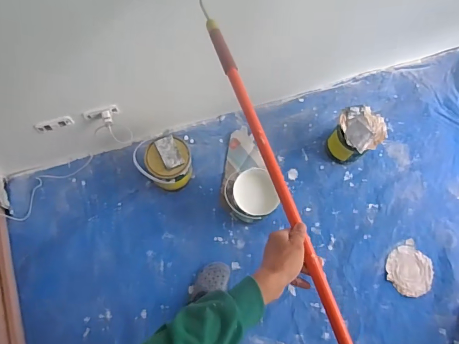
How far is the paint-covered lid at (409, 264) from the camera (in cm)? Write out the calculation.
Opposite edges: (391, 250), (428, 291)
Actual size: about 21.1 cm
Apparent size = sqrt((428 - 391)^2 + (291 - 250)^2) = 55 px
Focal length: about 360 px
Distance from the camera = focal length * actual size / apparent size = 360 * 21.1 / 55 = 138.1 cm
